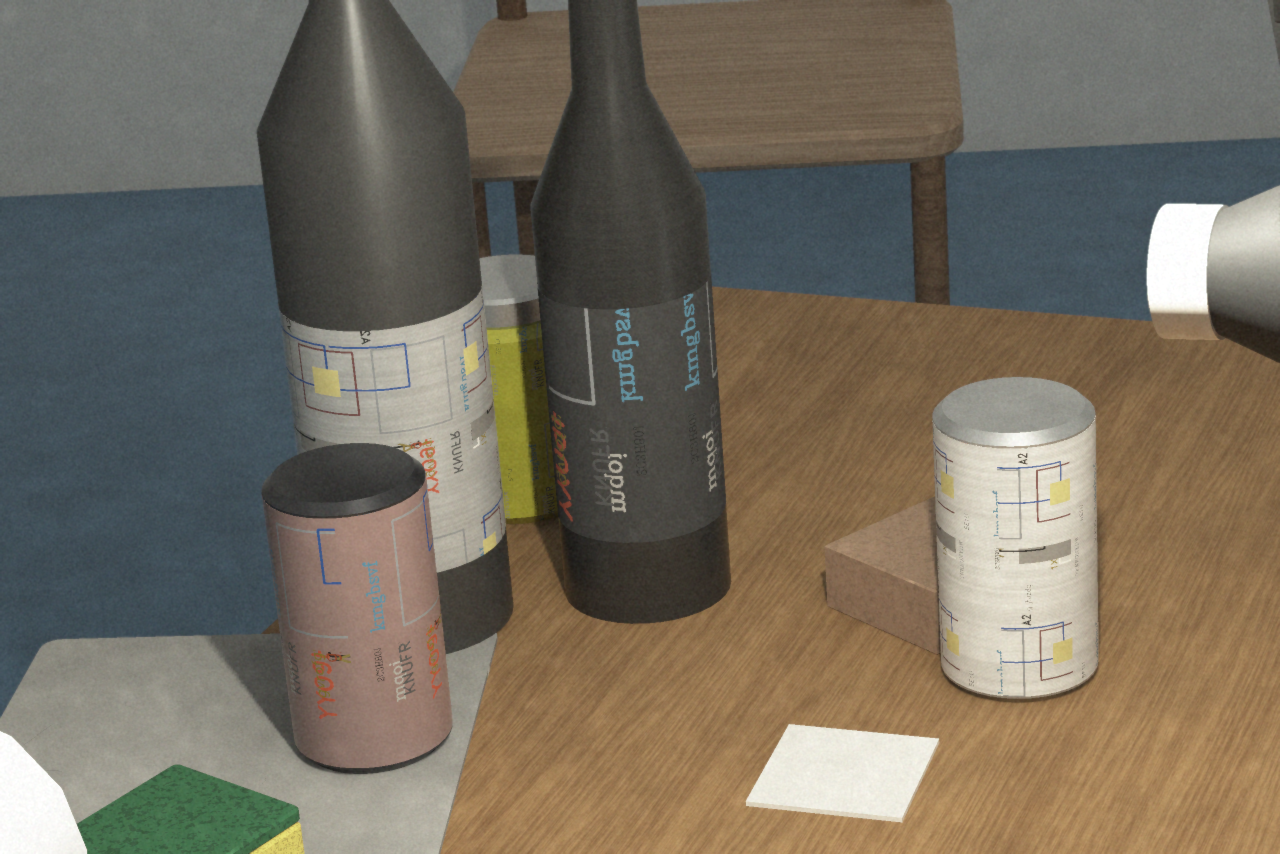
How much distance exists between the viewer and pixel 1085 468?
1.22m

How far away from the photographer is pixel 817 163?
2.45m

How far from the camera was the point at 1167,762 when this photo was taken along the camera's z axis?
1.20 metres

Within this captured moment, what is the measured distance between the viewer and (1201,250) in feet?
2.15

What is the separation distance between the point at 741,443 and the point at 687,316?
23.0cm

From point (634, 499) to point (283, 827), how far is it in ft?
0.83

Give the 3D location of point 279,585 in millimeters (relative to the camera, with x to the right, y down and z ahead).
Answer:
(-145, 64, 1209)

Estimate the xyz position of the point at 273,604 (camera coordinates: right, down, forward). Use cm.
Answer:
(-33.6, 16.3, 276.2)

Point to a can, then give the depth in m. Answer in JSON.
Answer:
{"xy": [1016, 538], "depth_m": 1.215}

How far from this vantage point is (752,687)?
50.32 inches

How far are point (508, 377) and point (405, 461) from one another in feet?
0.66

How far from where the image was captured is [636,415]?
1300mm

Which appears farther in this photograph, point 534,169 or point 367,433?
point 534,169

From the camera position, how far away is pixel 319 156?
1230 mm

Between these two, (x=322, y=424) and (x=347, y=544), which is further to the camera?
(x=322, y=424)

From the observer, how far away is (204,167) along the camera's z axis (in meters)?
3.89

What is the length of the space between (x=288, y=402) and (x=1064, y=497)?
2.07m

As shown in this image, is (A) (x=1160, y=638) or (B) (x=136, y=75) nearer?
(A) (x=1160, y=638)
